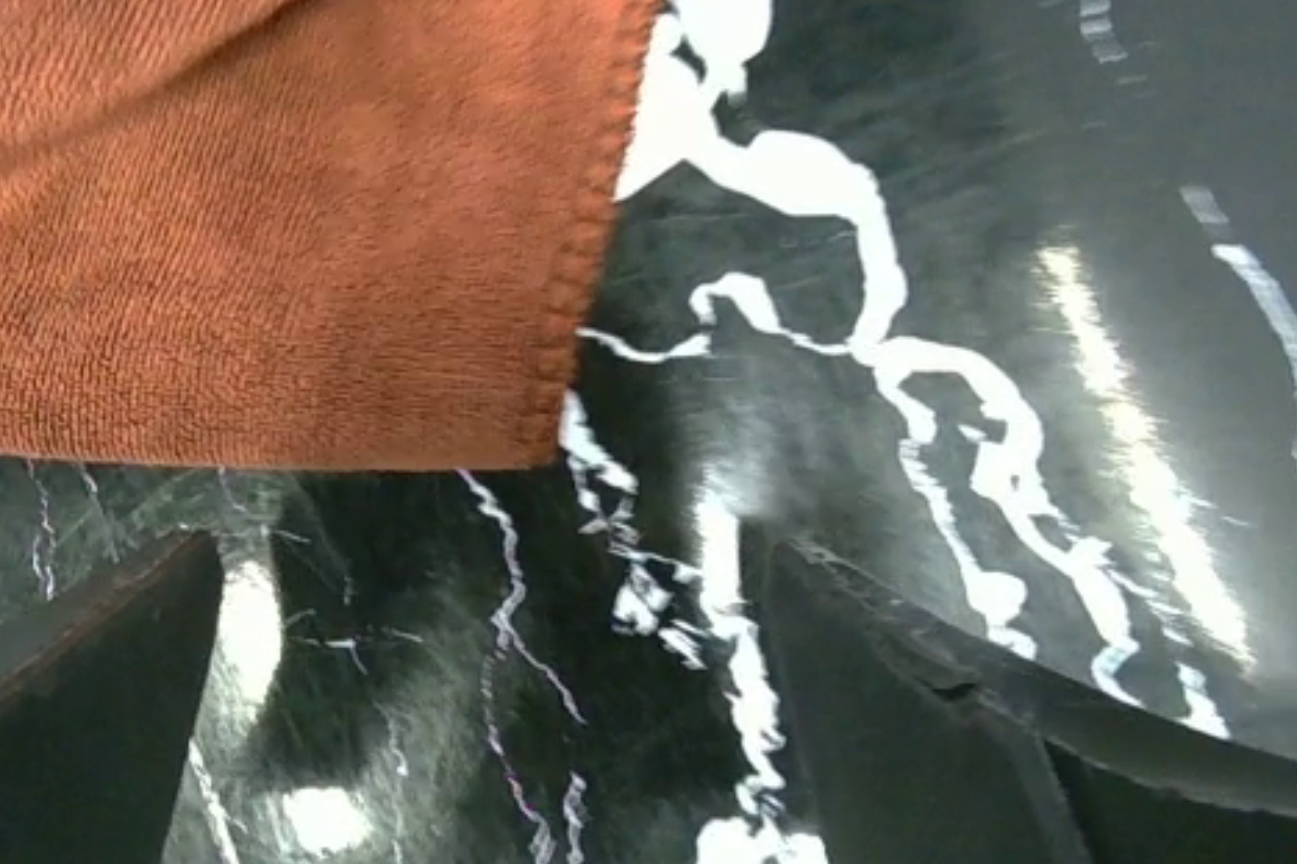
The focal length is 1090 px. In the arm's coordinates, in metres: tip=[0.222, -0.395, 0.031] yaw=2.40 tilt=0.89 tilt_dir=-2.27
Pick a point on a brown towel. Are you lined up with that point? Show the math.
Brown towel: pixel (87, 106)
Where the gripper would land if lowered vertically: (501, 562)
Error right in the picture ≈ -0.063 m
Error up in the picture ≈ 0.069 m
Picture right, in the arm's axes = (cos(yaw), sin(yaw)) = (cos(2.40), sin(2.40)) = (-0.737, 0.675)
Picture up, in the arm's axes = (-sin(yaw), cos(yaw)) = (-0.675, -0.737)
Move = error right · picture right + error up · picture up = -0.063 · (-0.737, 0.675) + 0.069 · (-0.675, -0.737) = (0.000, -0.093) m
Target = tip + move = (0.222, -0.395) + (0.000, -0.093) = (0.222, -0.488) m
Length of the move = √(0.000² + (-0.093)²) = 0.093 m
Lined up (within 0.02 m)? 0.093 ≥ 0.02, so no
